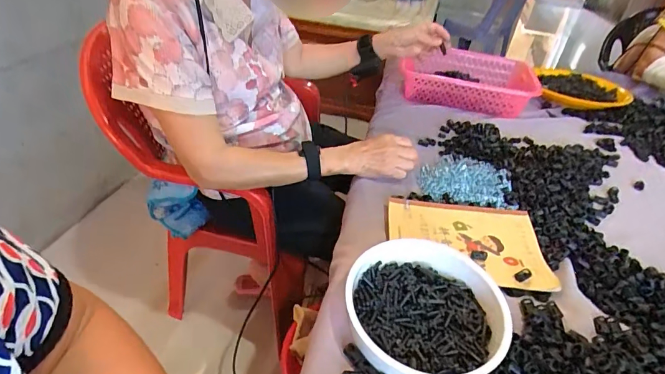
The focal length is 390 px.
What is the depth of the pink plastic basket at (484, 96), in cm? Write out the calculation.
Opposite edges: (400, 68), (541, 94)
Physical size ≈ 33.6 cm
Apparent size = sqrt((541 - 400)^2 + (94 - 68)^2) = 143 px
Depth = focal length * physical size / apparent size = 390 * 33.6 / 143 = 91.6 cm
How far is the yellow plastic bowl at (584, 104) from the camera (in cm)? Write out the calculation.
Opposite edges: (536, 75), (633, 96)
Physical size ≈ 25.0 cm
Apparent size = sqrt((633 - 536)^2 + (96 - 75)^2) = 99 px
Depth = focal length * physical size / apparent size = 390 * 25.0 / 99 = 98.5 cm
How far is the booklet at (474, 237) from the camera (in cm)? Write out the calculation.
Opposite edges: (387, 235), (542, 252)
Physical size ≈ 21.5 cm
Apparent size = sqrt((542 - 387)^2 + (252 - 235)^2) = 156 px
Depth = focal length * physical size / apparent size = 390 * 21.5 / 156 = 53.8 cm
